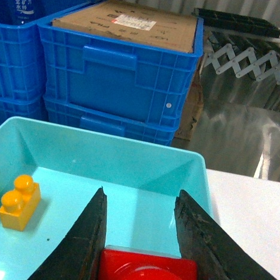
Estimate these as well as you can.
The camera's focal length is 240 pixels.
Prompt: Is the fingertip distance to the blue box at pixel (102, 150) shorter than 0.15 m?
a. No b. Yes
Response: a

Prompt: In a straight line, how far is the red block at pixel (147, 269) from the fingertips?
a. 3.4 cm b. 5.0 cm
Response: a

